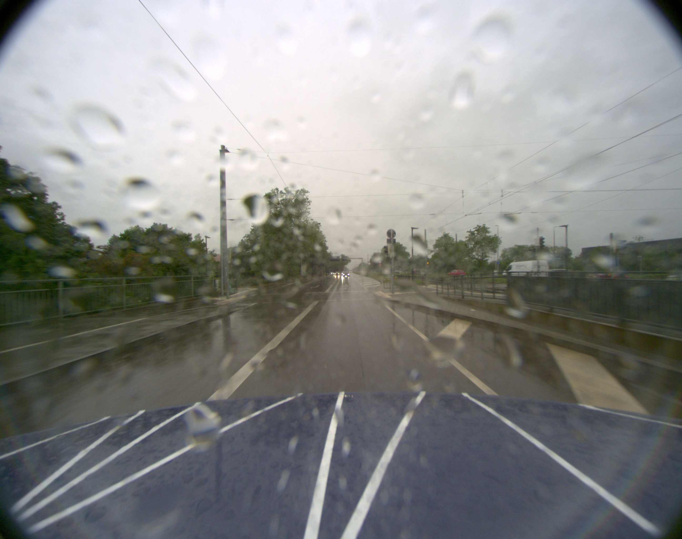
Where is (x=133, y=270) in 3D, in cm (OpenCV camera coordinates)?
(-970, -6, 1111)

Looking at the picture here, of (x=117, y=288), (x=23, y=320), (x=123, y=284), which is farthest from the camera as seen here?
(x=123, y=284)

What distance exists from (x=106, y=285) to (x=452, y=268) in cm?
7878

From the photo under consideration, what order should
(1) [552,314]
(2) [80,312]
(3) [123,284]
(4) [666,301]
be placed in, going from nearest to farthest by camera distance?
(4) [666,301]
(1) [552,314]
(2) [80,312]
(3) [123,284]

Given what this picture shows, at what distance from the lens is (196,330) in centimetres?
742

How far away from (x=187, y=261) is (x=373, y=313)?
12.4 metres

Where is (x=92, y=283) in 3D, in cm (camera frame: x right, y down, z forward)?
(-911, 41, 872)

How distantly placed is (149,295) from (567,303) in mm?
15995

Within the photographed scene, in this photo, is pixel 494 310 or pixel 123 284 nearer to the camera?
pixel 494 310

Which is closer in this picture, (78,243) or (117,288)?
(117,288)

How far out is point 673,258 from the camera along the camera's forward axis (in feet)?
221

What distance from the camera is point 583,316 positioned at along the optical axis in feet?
16.0

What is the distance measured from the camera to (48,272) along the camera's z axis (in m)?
7.33

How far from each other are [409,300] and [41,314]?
13509 millimetres

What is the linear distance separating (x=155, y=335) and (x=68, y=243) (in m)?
13.1

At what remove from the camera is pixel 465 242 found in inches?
2560

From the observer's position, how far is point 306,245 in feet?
105

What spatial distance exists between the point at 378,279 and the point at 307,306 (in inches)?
957

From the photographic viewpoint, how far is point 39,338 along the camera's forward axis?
20.3ft

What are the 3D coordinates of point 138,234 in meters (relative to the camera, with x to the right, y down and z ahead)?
(-35.22, -6.52, 41.28)

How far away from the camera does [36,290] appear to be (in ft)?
24.8

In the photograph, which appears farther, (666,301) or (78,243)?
(78,243)

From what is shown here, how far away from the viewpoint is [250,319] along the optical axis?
352 inches
